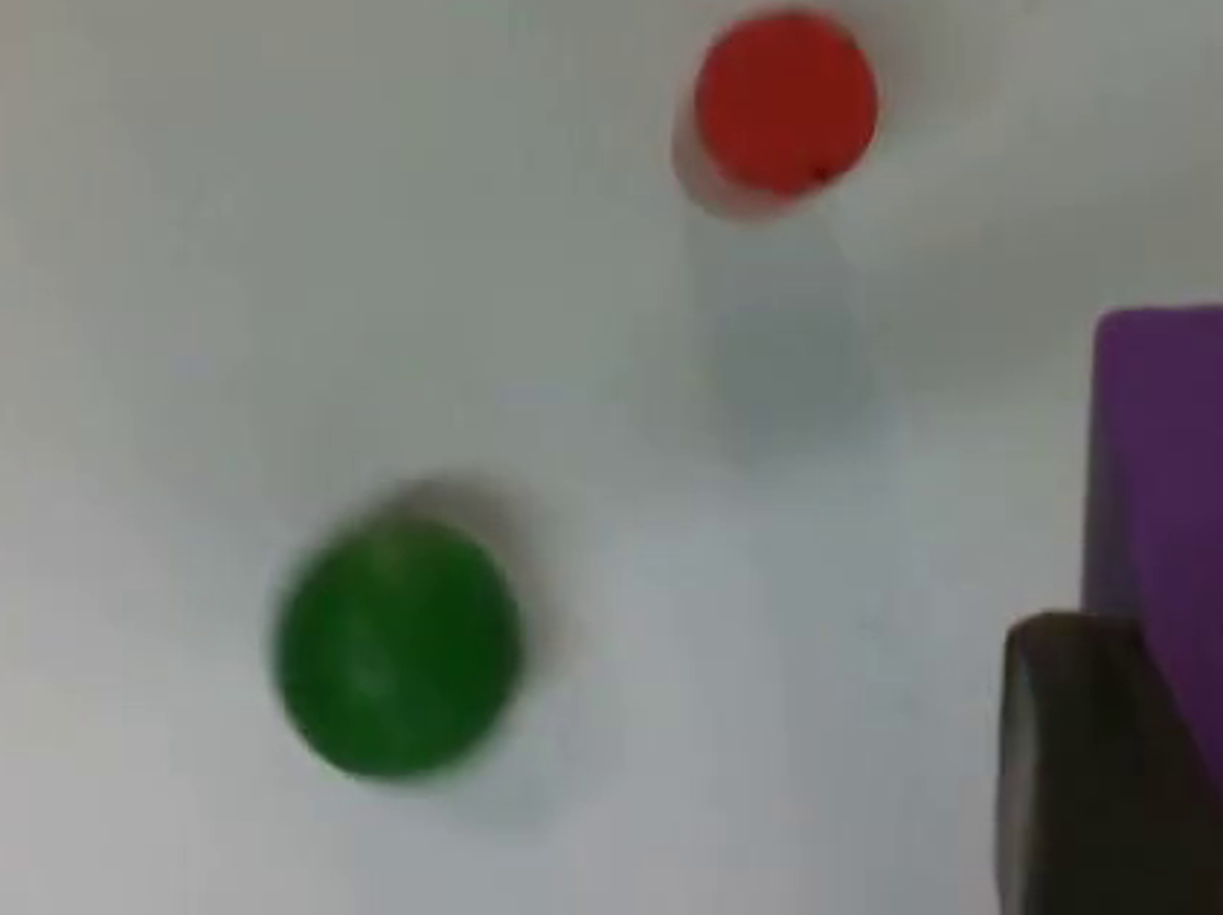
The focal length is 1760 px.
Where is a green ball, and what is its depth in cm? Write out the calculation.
Position in the image: (393, 646)
Endpoints: (305, 740), (491, 553)
Apparent span = √((491 − 305)² + (740 − 553)²) = 264 px
Real span ≈ 4.4 cm
Distance = focal length × real span ÷ apparent span = 1760 × 4.4 ÷ 264 = 29.3 cm
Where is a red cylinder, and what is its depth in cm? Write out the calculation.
Position in the image: (782, 100)
Endpoints: (695, 132), (874, 73)
Apparent span = √((874 − 695)² + (132 − 73)²) = 188 px
Real span ≈ 3.0 cm
Distance = focal length × real span ÷ apparent span = 1760 × 3.0 ÷ 188 = 28.1 cm
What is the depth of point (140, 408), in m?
0.330
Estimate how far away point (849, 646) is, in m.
0.335
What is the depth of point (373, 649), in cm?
29.3
